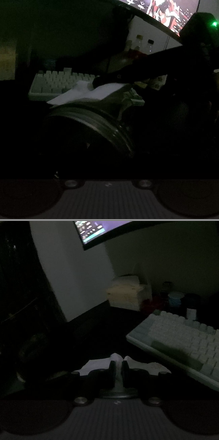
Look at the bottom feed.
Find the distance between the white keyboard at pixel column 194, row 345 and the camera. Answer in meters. 0.207 meters
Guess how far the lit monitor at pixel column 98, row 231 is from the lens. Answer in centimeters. 21.4 centimeters
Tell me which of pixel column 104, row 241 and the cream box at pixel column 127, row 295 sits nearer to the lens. Pixel column 104, row 241
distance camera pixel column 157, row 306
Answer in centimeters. 36.5 centimeters
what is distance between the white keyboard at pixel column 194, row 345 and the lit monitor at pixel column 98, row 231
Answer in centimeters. 32.2 centimeters
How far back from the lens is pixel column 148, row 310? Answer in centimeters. 38.4 centimeters
